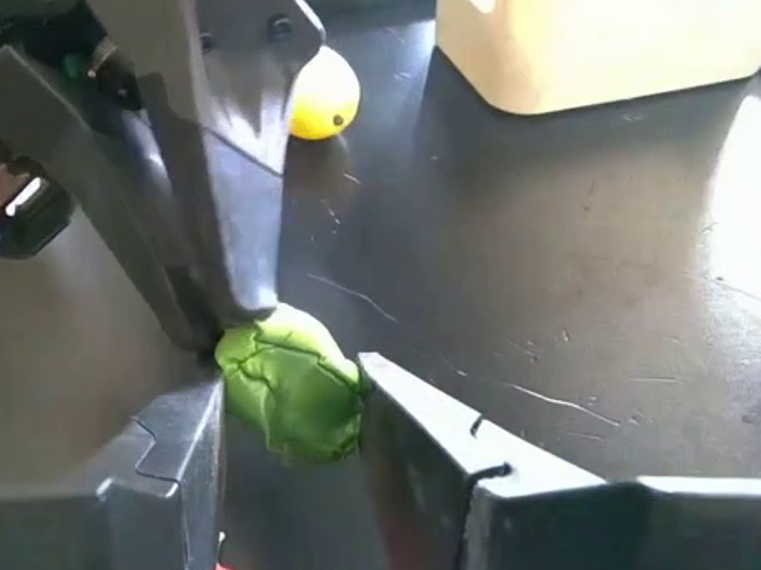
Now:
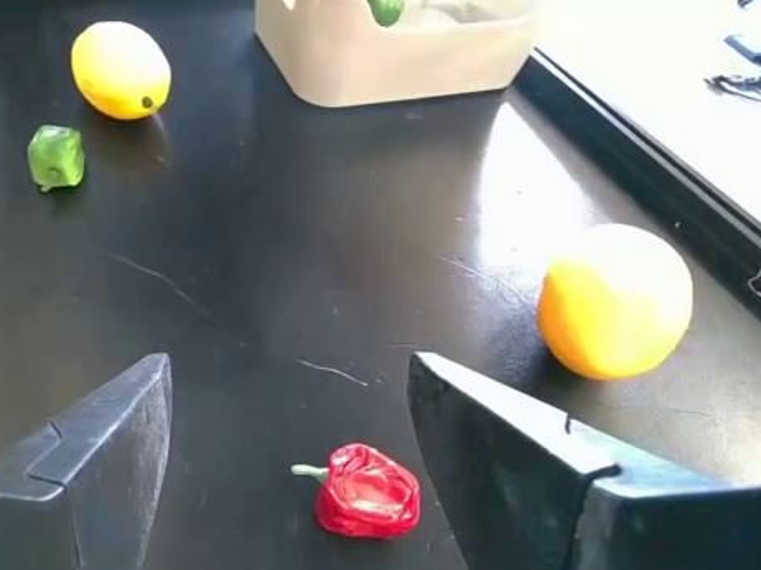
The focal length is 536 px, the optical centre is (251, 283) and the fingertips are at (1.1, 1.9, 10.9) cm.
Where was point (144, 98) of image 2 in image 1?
[335, 116]
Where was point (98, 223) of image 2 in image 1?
[294, 243]
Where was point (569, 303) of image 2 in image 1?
out of view
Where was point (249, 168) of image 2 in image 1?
[443, 184]
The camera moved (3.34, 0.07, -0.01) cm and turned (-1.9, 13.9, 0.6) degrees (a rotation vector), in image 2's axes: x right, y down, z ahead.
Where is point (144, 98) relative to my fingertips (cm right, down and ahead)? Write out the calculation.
Match in image 1: (335, 116)
Lens distortion: small
Corrected for the turn = (335, 116) rotated by (1.9, -13.9, -0.6) degrees = (203, 97)
Disparity in x = 203 - 144 = 59 px
Pixels from centre = 203 - 251 = -48 px
Depth = (focal length * move right - pixels from centre * move ahead) / disparity = (536 * 3.34 - (-48) * (-0.01)) / 59 = (1790.24 - 0.48) / 59 = 1789.76 / 59 = 30.3 cm
Right of the camera ≈ -6.1 cm
Down from the camera ≈ -10.6 cm
From the fingertips = (right, down, depth) - fingertips = (-6.1, -10.6, 30.3) - (1.1, 1.9, 10.9) = (-7.2, -12.5, 19.4) cm
Between the fingers? no
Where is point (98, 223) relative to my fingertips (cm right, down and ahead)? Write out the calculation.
Match in image 1: (294, 243)
Lens distortion: small
Corrected for the turn = (294, 243) rotated by (1.9, -13.9, -0.6) degrees = (162, 225)
Disparity in x = 162 - 98 = 64 px
Pixels from centre = 162 - 251 = -89 px
Depth = (focal length * move right - pixels from centre * move ahead) / disparity = (536 * 3.34 - (-89) * (-0.01)) / 64 = (1790.24 - 0.89) / 64 = 1789.35 / 64 = 28.0 cm
Right of the camera = (x - centre x) * depth / focal length = (98 - 251) * 28.0 / 536 = -8.0 cm
Down from the camera = (y - centre y) * depth / focal length = (223 - 283) * 28.0 / 536 = -3.1 cm
From the fingertips = (right, down, depth) - fingertips = (-8.0, -3.1, 28.0) - (1.1, 1.9, 10.9) = (-9.1, -5.0, 17.1) cm
Between the fingers? no
